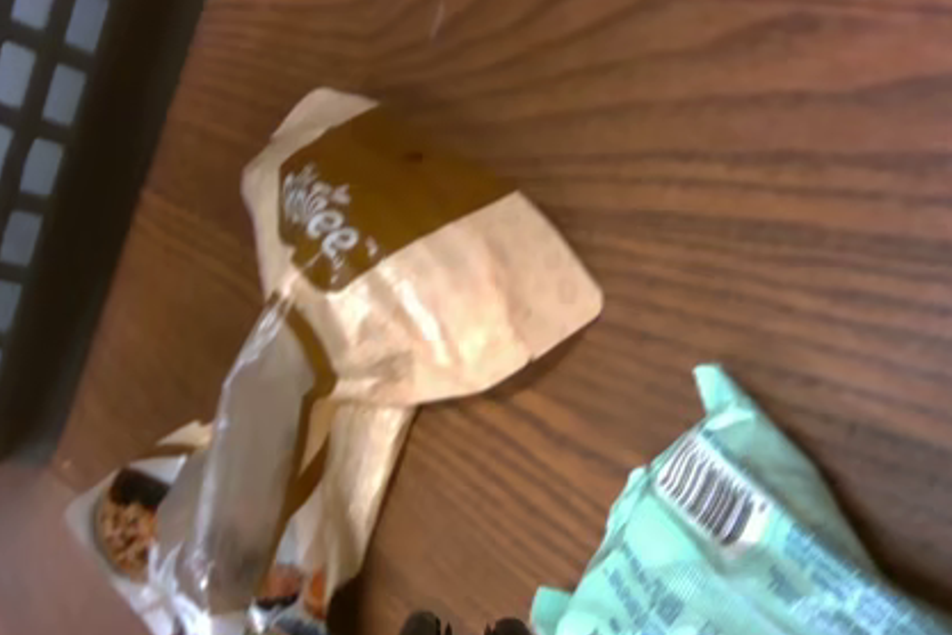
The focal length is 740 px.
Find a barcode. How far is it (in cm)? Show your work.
Pixel: (706, 489)
Edge pixels: (670, 457), (746, 523)
Span in the image = sqrt((746 - 670)^2 + (523 - 457)^2) = 101 px
Real span ≈ 2.2 cm
Depth = focal length * real span / span in the image = 740 * 2.2 / 101 = 16.1 cm
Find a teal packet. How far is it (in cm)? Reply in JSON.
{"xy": [736, 629], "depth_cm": 15.3}
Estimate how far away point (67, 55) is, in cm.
34.0
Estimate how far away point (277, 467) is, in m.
0.224
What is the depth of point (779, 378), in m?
0.176
